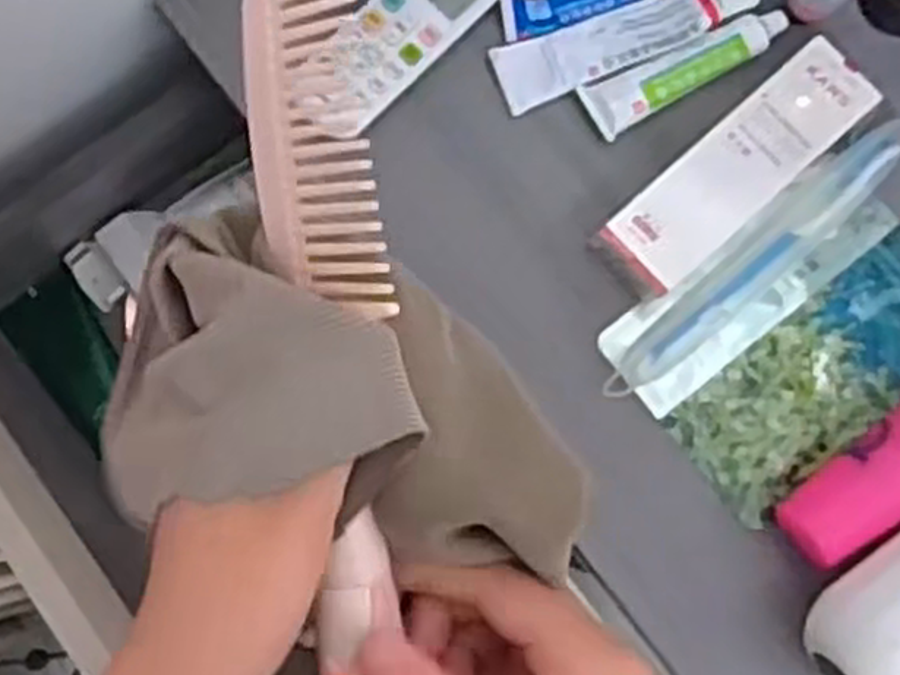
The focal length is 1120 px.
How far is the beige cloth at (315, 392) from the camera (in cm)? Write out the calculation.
Edges: (101, 430), (588, 490)
True span ~ 14.7 cm
Span in the image = sqrt((588 - 101)**2 + (490 - 430)**2) = 491 px
Depth = focal length * true span / span in the image = 1120 * 14.7 / 491 = 33.5 cm
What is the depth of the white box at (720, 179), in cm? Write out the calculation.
Edges: (624, 269), (850, 65)
True span ~ 15.7 cm
Span in the image = sqrt((850 - 624)**2 + (269 - 65)**2) = 304 px
Depth = focal length * true span / span in the image = 1120 * 15.7 / 304 = 57.8 cm
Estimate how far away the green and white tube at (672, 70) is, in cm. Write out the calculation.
Edges: (590, 119), (782, 10)
True span ~ 11.8 cm
Span in the image = sqrt((782 - 590)**2 + (119 - 10)**2) = 221 px
Depth = focal length * true span / span in the image = 1120 * 11.8 / 221 = 59.8 cm
